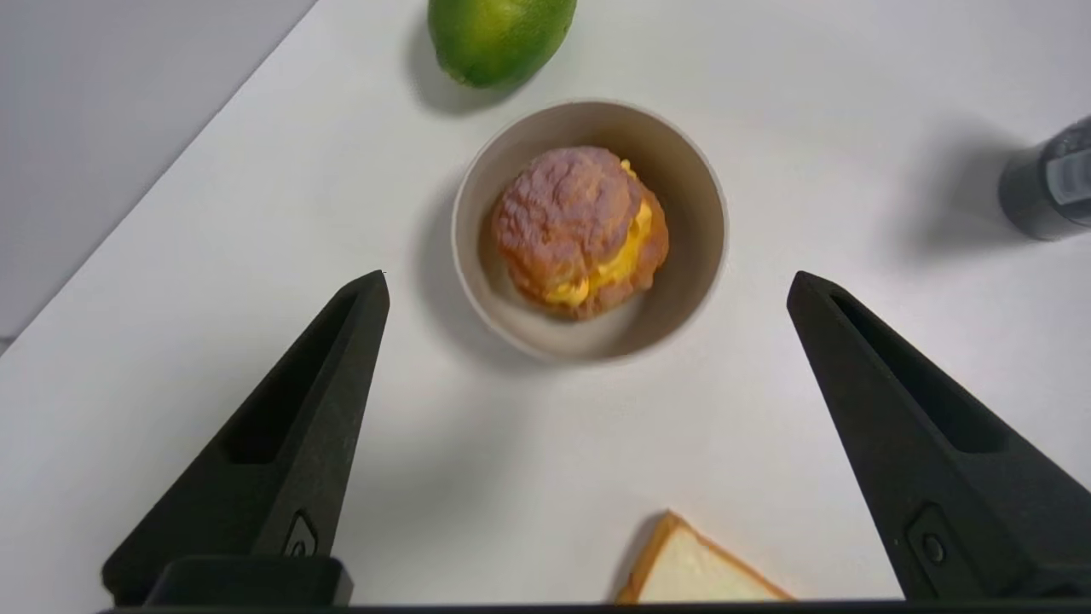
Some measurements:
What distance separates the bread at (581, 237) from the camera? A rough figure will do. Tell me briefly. Roughly 26 centimeters.
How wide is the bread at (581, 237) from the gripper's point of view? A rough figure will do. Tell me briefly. I'd say 8 centimeters.
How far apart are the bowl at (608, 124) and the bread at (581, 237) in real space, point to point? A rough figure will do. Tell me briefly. My estimate is 7 centimeters.
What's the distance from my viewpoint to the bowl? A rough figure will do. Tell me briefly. Looks like 28 centimeters.
